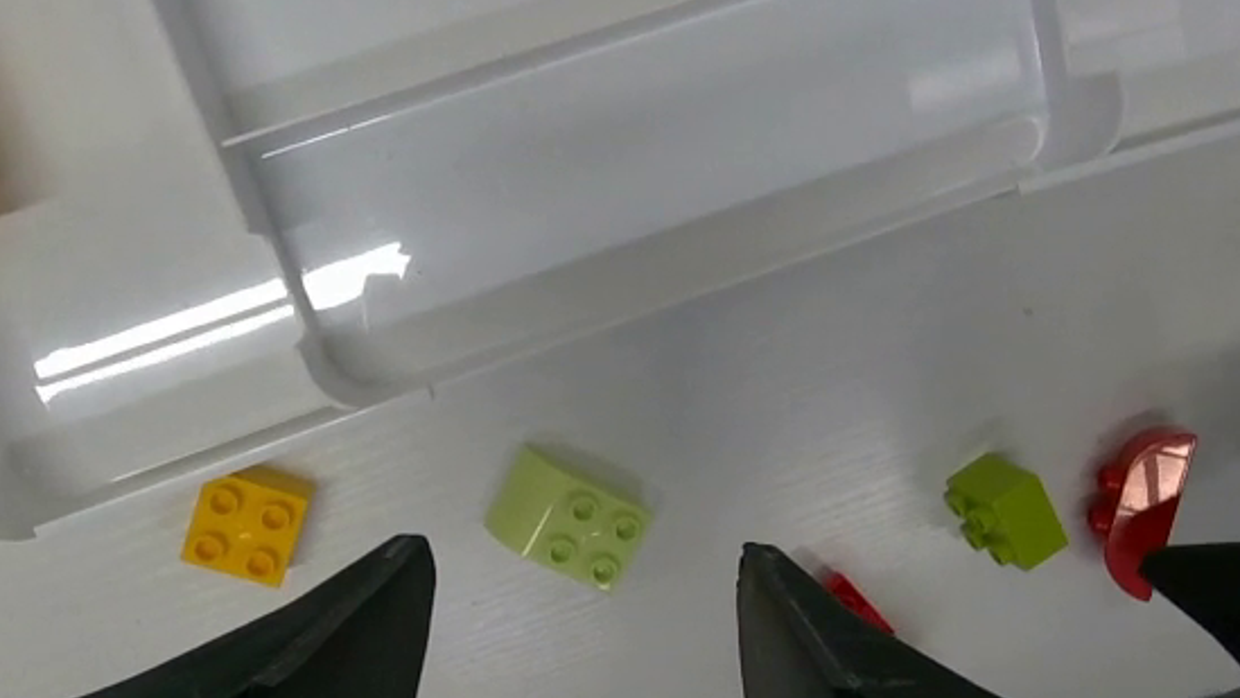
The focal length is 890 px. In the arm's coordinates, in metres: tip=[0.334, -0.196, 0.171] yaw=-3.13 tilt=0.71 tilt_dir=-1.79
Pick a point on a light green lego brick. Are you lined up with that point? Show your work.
Light green lego brick: pixel (556, 518)
Going straight down, the gripper lands at: (505, 420)
Gap right in the picture ≈ 0.015 m
Gap up in the picture ≈ -0.030 m
Picture right, in the arm's axes = (cos(yaw), sin(yaw)) = (cos(-3.13), sin(-3.13)) = (-1.000, -0.012)
Picture up, in the arm's axes = (-sin(yaw), cos(yaw)) = (0.012, -1.000)
Move = gap right * picture right + gap up * picture up = 0.015 * (-1.000, -0.012) + (-0.030) * (0.012, -1.000) = (-0.015, 0.030) m
New position = tip + move = (0.334, -0.196) + (-0.015, 0.030) = (0.319, -0.166) m
Length of the move = sqrt((-0.015)^2 + 0.030^2) = 0.034 m
Lined up (within 0.02 m)? 0.034 >= 0.02, so no
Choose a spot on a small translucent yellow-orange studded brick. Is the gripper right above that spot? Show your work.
Small translucent yellow-orange studded brick: pixel (251, 513)
Going straight down, the gripper lands at: (505, 420)
Gap right in the picture ≈ -0.080 m
Gap up in the picture ≈ -0.025 m
Picture right, in the arm's axes = (cos(yaw), sin(yaw)) = (cos(-3.13), sin(-3.13)) = (-1.000, -0.012)
Picture up, in the arm's axes = (-sin(yaw), cos(yaw)) = (0.012, -1.000)
Move = gap right * picture right + gap up * picture up = -0.080 * (-1.000, -0.012) + (-0.025) * (0.012, -1.000) = (0.080, 0.026) m
New position = tip + move = (0.334, -0.196) + (0.080, 0.026) = (0.414, -0.170) m
Length of the move = sqrt(0.080^2 + 0.026^2) = 0.084 m
Lined up (within 0.02 m)? 0.084 >= 0.02, so no
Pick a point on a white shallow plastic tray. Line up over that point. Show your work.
White shallow plastic tray: pixel (330, 159)
Going straight down, the gripper lands at: (505, 420)
Gap right in the picture ≈ -0.053 m
Gap up in the picture ≈ 0.083 m
Picture right, in the arm's axes = (cos(yaw), sin(yaw)) = (cos(-3.13), sin(-3.13)) = (-1.000, -0.012)
Picture up, in the arm's axes = (-sin(yaw), cos(yaw)) = (0.012, -1.000)
Move = gap right * picture right + gap up * picture up = -0.053 * (-1.000, -0.012) + 0.083 * (0.012, -1.000) = (0.054, -0.082) m
New position = tip + move = (0.334, -0.196) + (0.054, -0.082) = (0.388, -0.278) m
Length of the move = sqrt(0.054^2 + (-0.082)^2) = 0.098 m
Lined up already (within 0.02 m)? 0.098 >= 0.02, so no
